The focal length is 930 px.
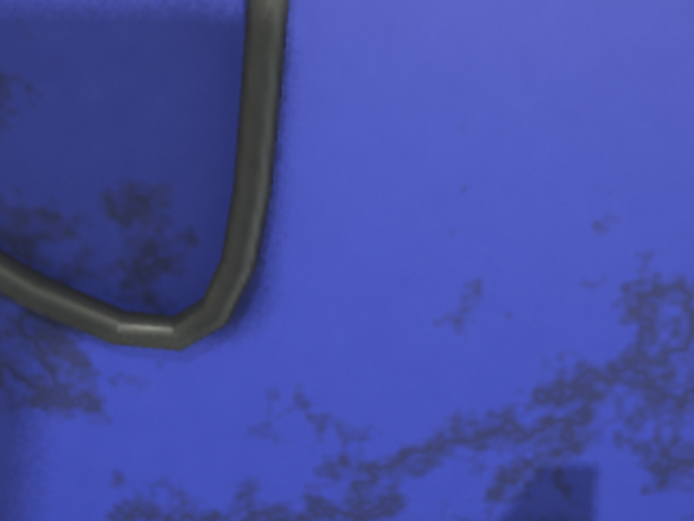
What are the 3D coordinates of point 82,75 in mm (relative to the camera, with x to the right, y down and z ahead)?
(-33, -23, 116)

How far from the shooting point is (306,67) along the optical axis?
11.6 cm

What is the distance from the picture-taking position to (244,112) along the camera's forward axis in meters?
0.114

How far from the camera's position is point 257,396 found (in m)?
0.136

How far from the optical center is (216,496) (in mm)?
144

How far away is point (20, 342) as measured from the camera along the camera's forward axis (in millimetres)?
132

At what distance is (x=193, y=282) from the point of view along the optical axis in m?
0.129

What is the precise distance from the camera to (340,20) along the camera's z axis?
0.114m

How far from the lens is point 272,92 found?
11.3cm

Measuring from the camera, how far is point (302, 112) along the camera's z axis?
118mm
